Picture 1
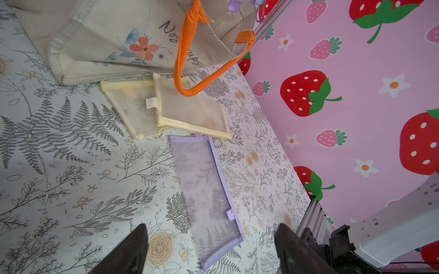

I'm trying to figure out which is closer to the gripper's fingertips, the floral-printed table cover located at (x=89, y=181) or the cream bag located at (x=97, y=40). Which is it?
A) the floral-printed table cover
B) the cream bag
A
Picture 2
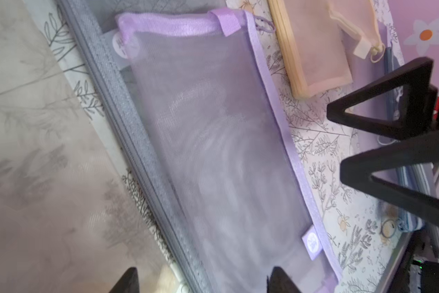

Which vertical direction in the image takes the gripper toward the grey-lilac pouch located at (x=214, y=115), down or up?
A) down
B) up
B
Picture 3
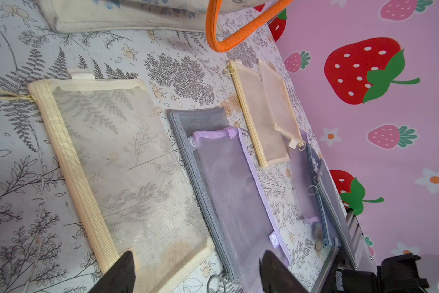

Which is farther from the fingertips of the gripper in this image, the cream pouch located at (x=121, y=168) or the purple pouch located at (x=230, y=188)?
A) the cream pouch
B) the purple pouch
B
